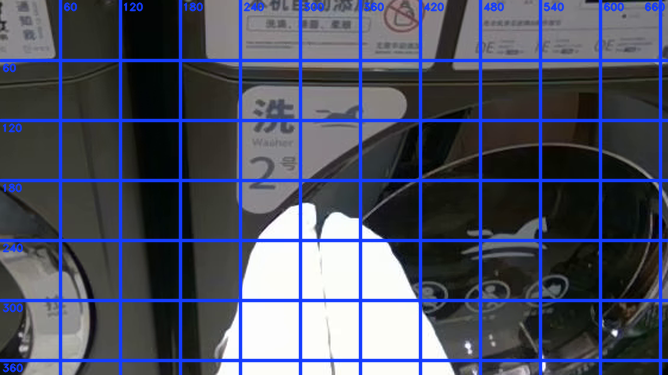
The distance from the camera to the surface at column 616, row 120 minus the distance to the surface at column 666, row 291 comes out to -20.0 centimetres.
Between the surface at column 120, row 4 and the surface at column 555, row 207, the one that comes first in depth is the surface at column 120, row 4.
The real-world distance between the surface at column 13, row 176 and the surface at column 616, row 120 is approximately 56.9 centimetres.
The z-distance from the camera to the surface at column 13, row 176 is 72.6 centimetres.
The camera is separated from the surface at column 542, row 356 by 105.5 centimetres.
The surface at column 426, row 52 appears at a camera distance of 69.1 centimetres.
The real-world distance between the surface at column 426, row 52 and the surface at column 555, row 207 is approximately 27.6 centimetres.
